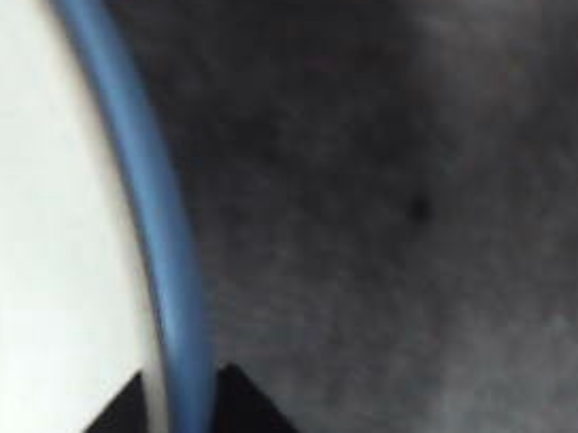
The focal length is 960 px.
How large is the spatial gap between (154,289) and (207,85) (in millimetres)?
55

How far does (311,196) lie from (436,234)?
1.9cm

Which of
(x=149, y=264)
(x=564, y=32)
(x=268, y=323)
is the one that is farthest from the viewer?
(x=268, y=323)

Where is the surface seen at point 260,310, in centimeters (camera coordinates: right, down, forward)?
(-0.5, 1.5, 15.2)

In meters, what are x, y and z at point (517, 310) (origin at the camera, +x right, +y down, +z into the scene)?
(0.032, 0.013, 0.139)

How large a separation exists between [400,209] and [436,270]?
0.033 ft

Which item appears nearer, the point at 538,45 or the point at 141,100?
the point at 141,100

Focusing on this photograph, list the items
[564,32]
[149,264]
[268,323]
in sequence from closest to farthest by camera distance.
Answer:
[149,264] → [564,32] → [268,323]

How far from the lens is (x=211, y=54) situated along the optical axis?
0.482ft

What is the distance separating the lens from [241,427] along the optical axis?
0.343ft

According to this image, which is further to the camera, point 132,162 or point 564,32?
point 564,32

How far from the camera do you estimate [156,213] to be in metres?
0.102

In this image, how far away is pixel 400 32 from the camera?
0.137 m

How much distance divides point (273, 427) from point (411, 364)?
46 millimetres

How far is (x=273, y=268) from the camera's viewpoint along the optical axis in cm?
15.0

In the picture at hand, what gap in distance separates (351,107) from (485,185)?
0.022 metres

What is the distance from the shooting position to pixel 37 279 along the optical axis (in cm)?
14.0

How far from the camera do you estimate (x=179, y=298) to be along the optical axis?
10.2cm

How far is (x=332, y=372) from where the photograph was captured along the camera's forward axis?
0.150 m

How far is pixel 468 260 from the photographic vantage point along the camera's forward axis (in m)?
0.140

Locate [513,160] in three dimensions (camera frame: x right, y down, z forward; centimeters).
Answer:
(3.1, -0.8, 13.6)

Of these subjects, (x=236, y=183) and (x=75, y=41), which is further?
(x=236, y=183)

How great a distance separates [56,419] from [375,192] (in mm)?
59
